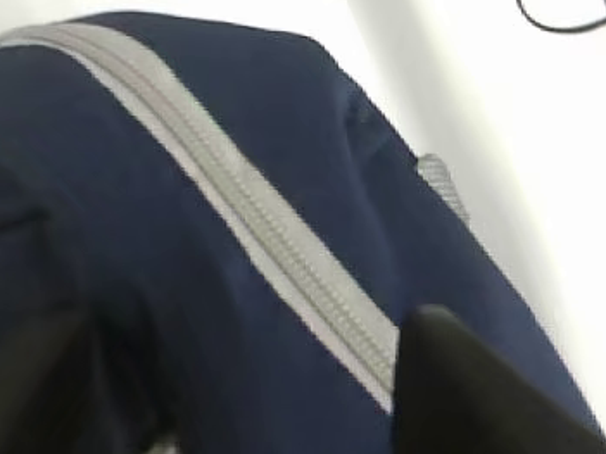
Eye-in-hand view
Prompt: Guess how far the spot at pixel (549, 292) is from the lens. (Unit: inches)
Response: 21.7 inches

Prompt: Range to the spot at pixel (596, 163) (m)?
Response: 0.616 metres

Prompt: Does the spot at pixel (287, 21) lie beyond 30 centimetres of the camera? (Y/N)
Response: Y

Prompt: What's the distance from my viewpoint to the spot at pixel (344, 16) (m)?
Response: 0.484 metres

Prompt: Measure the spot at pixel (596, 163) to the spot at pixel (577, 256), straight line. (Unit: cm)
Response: 7.9 centimetres

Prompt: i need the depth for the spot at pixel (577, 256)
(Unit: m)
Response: 0.578 metres

